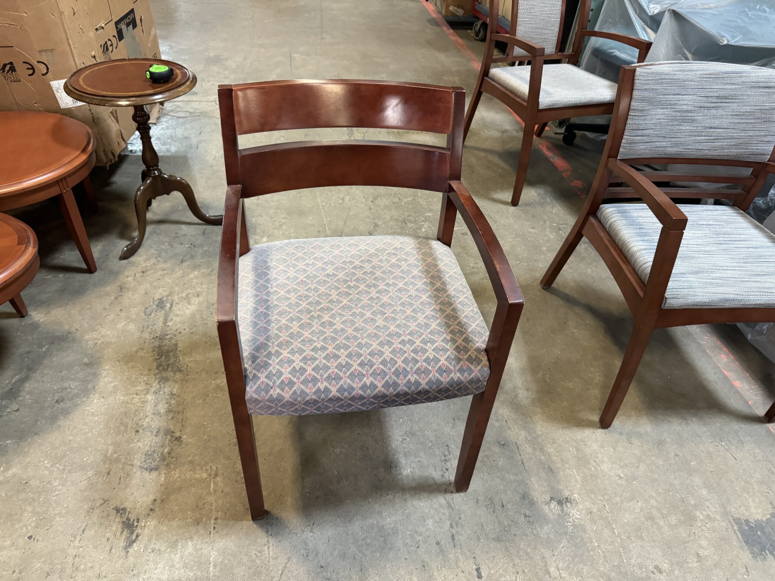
As the crow flies, the spot at column 165, row 444 to the curved wooden backrest slat at column 342, row 105 is 0.9m.
Looking through the camera, the curved wooden backrest slat at column 342, row 105 is about 1.3m away.
As far as I can tell, the patterned seat cushion at column 356, row 326 is 1.2m from the camera.
Measured point to point, the patterned seat cushion at column 356, row 326 and the cherry wood chair frame at column 343, row 173 are 0.4m apart.
Looking at the spot at column 720, row 149 and the cherry wood chair frame at column 343, row 173, the camera sits closer to the cherry wood chair frame at column 343, row 173.
Comparing the spot at column 165, row 444 and the spot at column 771, row 378, the more distant object is the spot at column 771, row 378.
Measured from the camera, the spot at column 654, row 466 is 1.5m away.
